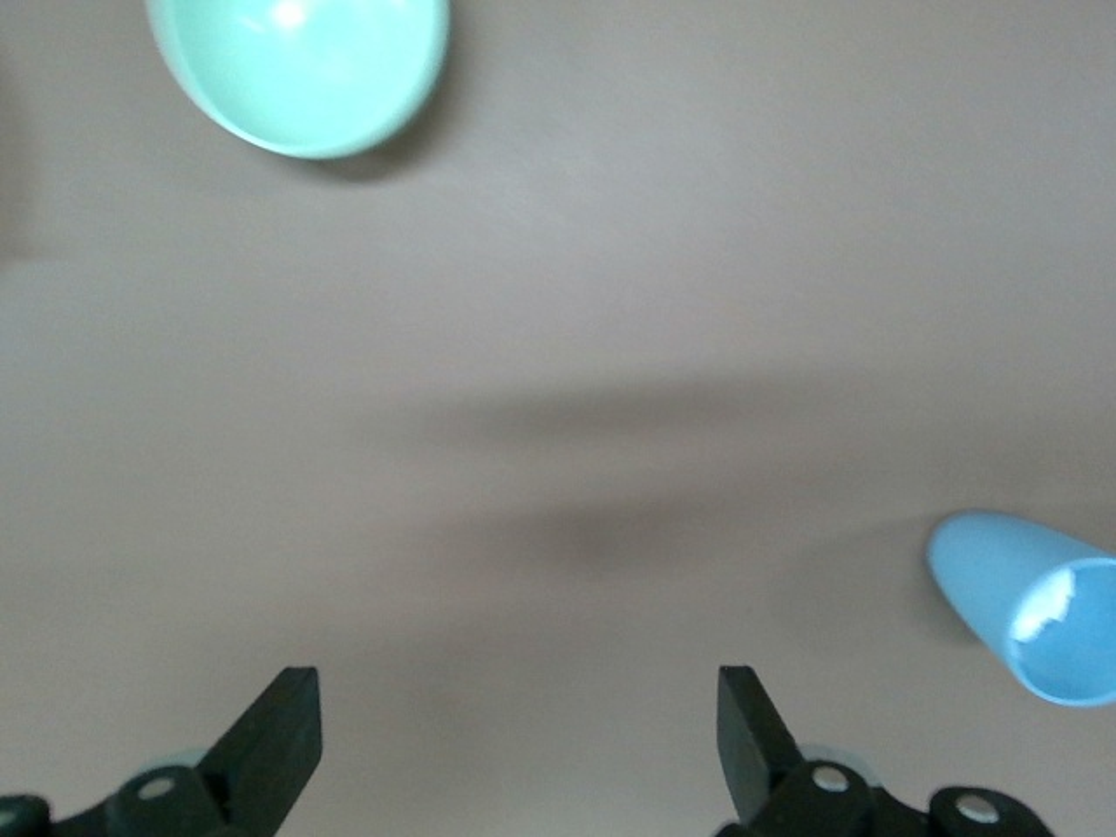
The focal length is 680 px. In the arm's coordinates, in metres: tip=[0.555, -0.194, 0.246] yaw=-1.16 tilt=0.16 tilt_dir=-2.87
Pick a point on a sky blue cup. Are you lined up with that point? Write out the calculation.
Sky blue cup: pixel (1033, 588)
Where the gripper would land: (554, 426)
Error right in the picture ~ 0.240 m
Error up in the picture ~ -0.064 m
Picture right, in the arm's axes = (cos(yaw), sin(yaw)) = (cos(-1.16), sin(-1.16)) = (0.399, -0.917)
Picture up, in the arm's axes = (-sin(yaw), cos(yaw)) = (0.917, 0.399)
Move = error right * picture right + error up * picture up = 0.240 * (0.399, -0.917) + (-0.064) * (0.917, 0.399) = (0.037, -0.246) m
Target = tip + move = (0.555, -0.194) + (0.037, -0.246) = (0.592, -0.440) m
Length of the move = sqrt(0.037**2 + (-0.246)**2) = 0.249 m
Lined up (within 0.02 m)? 0.249 >= 0.02, so no
